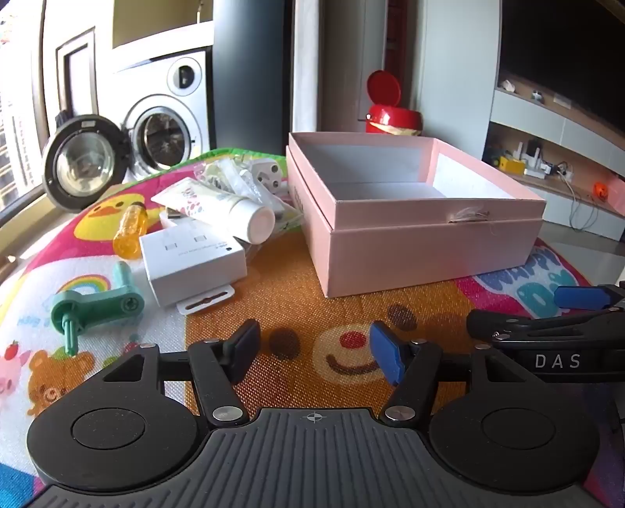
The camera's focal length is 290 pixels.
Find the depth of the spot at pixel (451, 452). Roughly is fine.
Approximately 4 cm.
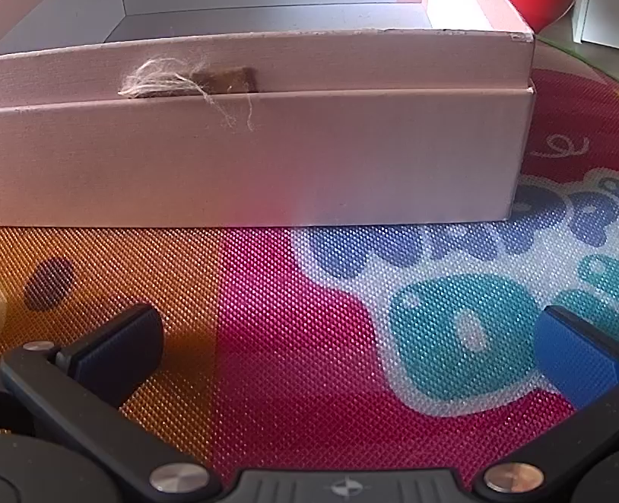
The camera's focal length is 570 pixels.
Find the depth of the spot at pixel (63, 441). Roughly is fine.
Approximately 7 cm.
